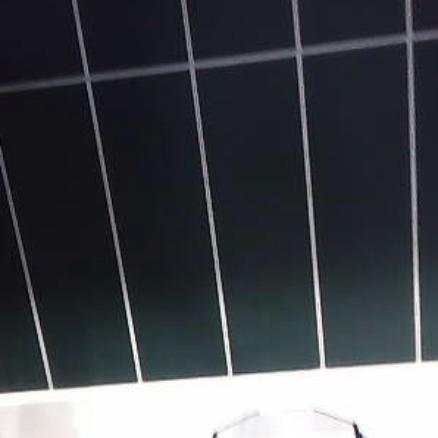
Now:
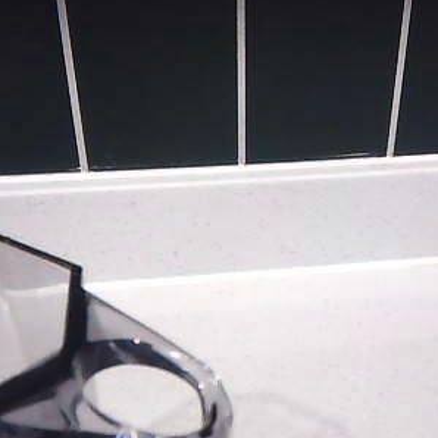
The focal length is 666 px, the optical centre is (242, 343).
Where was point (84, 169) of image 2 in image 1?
[323, 367]
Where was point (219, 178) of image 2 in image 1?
[405, 370]
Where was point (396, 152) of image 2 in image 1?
out of view
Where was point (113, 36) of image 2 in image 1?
[343, 296]
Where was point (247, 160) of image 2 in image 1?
[422, 359]
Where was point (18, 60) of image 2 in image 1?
[291, 312]
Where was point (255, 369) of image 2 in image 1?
out of view
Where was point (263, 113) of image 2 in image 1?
[431, 332]
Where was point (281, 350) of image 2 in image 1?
out of view
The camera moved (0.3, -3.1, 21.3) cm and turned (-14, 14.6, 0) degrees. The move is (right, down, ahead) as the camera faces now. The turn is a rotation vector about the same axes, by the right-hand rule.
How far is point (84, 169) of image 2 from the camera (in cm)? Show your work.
Match in image 1: (323, 367)
Lens distortion: small
With the camera's turn undone = (323, 367) rotated by (14, -14.6, 0) degrees = (151, 201)
Disparity in x = 151 - 84 = 67 px
Pixels from centre = 151 - 242 = -91 px
Depth = (focal length * move right - pixels from centre * move ahead) / disparity = (666 * 0.3 - (-91) * 21.3) / 67 = (199.8 - (-1938.3)) / 67 = 2138.1 / 67 = 31.9 cm
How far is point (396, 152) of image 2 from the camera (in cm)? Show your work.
Match in image 1: out of view, so can't triangulate
Depth ≈ 34.5 cm
